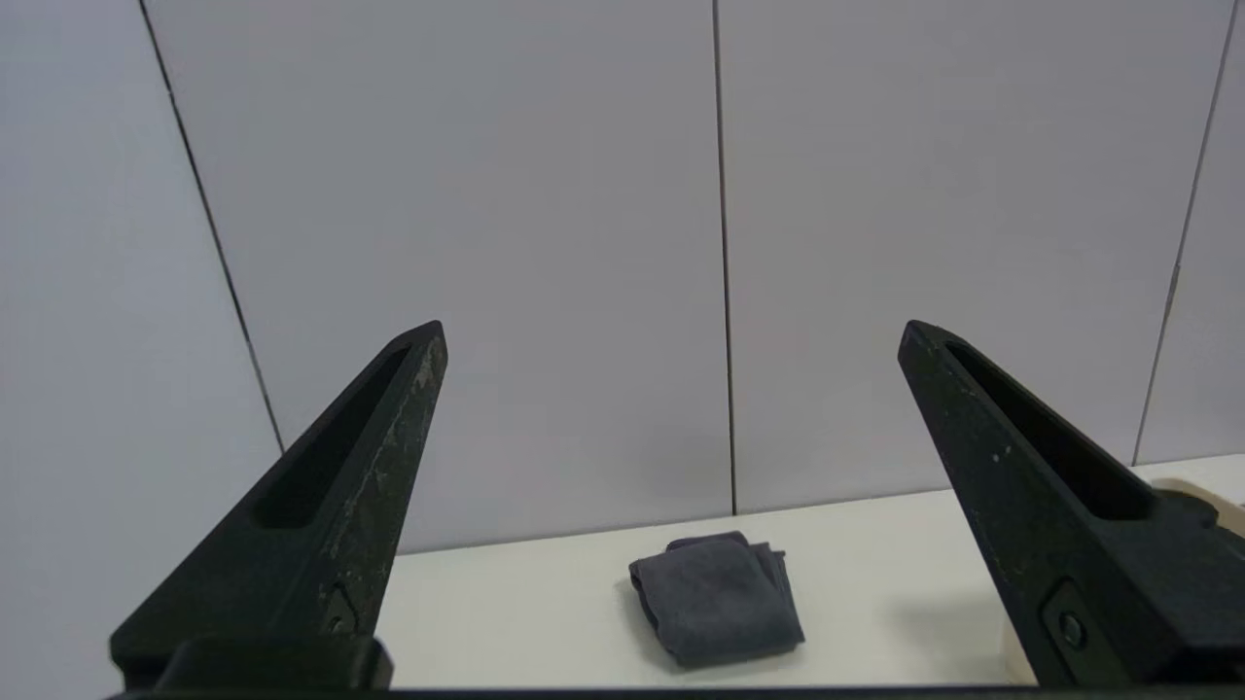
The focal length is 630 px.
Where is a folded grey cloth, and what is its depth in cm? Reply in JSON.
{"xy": [717, 595], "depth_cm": 46.2}
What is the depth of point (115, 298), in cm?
39.1
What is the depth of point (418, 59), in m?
0.458
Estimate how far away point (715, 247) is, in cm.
52.2
